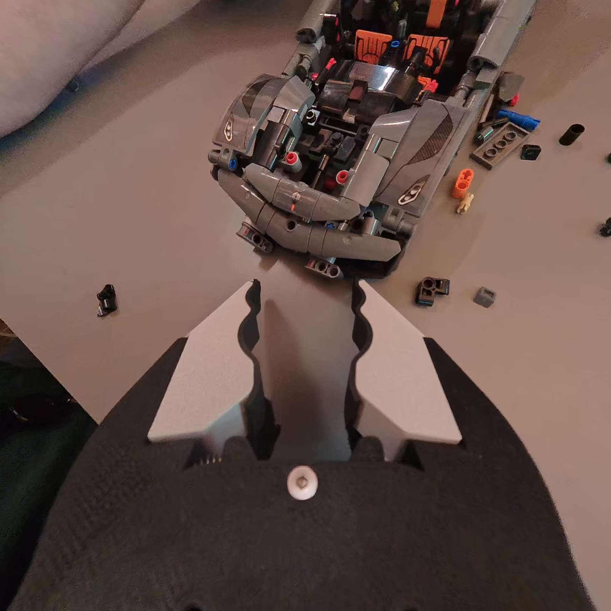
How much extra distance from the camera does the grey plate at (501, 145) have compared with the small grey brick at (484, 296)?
0.025 metres
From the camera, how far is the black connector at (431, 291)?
0.140 metres
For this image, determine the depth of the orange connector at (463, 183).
0.152 metres
